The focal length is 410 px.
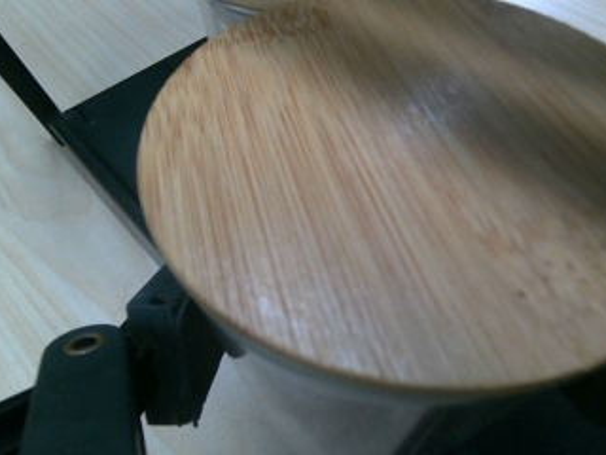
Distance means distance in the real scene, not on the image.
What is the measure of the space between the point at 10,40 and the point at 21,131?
0.080 m

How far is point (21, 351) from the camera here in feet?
0.512

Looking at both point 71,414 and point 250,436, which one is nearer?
point 71,414

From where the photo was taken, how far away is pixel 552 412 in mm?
122

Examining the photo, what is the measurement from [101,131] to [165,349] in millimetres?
157

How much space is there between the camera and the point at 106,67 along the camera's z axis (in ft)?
0.777

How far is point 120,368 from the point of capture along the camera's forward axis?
0.212 feet

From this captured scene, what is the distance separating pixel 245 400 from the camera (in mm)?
141

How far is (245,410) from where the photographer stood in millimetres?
140

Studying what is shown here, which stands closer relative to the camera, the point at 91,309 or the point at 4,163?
the point at 91,309

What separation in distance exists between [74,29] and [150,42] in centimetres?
5.1

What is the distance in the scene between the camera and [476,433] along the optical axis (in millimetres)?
118

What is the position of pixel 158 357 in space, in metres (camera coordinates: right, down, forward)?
(-0.025, 0.023, 0.075)

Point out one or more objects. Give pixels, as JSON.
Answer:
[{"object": "bamboo-lidded jar", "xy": [427, 190]}]

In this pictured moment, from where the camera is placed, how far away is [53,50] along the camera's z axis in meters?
0.247

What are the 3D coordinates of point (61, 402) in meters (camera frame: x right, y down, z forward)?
(-0.032, 0.024, 0.058)

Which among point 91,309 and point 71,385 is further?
point 91,309

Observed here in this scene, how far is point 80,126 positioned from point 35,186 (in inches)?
1.34
